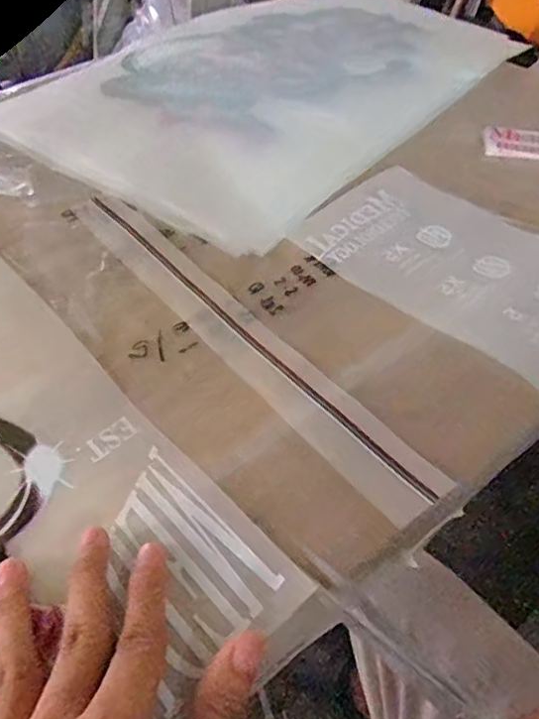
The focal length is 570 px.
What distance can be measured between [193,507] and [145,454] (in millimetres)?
41

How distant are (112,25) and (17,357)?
1.13m

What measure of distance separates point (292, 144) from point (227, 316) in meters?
0.20

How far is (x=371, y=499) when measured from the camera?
10.49 inches

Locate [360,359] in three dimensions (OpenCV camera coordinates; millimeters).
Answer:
(52, 0, 326)

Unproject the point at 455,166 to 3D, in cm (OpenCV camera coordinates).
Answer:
(14.4, -15.0, 44.7)

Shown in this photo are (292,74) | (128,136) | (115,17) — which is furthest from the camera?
(115,17)

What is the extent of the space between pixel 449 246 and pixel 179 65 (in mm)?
353

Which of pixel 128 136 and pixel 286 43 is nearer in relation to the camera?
pixel 128 136

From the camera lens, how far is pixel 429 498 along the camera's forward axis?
10.38 inches

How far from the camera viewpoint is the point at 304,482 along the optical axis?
27.3 centimetres

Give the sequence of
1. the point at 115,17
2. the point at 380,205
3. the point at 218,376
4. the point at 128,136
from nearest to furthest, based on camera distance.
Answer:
1. the point at 218,376
2. the point at 380,205
3. the point at 128,136
4. the point at 115,17

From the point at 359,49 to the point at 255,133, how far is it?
0.20 metres

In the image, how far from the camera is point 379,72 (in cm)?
56.5

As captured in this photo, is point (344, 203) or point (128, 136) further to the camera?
point (128, 136)

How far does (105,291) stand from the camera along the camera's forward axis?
366 mm

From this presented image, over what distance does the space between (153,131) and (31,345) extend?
24.9 cm

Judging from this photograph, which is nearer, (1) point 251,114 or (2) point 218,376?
(2) point 218,376

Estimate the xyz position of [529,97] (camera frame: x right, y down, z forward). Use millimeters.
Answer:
(237, -238, 527)

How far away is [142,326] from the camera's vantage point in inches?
13.71

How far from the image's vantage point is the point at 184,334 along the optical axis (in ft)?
1.13

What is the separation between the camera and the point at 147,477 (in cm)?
28.0

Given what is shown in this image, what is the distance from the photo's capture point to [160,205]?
1.376 feet
